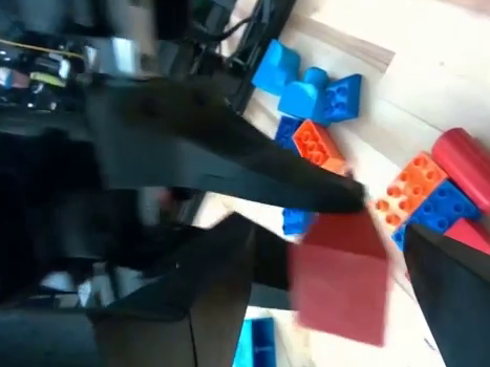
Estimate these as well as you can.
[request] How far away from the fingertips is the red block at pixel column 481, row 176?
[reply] The gap is 163 mm.
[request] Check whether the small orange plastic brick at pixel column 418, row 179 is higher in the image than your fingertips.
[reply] Yes.
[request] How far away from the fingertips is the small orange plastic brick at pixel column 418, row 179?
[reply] The gap is 180 mm.
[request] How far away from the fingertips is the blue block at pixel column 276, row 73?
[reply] The gap is 359 mm.
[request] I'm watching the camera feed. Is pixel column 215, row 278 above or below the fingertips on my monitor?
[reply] In the image, pixel column 215, row 278 is below the fingertips.
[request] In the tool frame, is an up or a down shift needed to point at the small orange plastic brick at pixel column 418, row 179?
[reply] Move the gripper down.
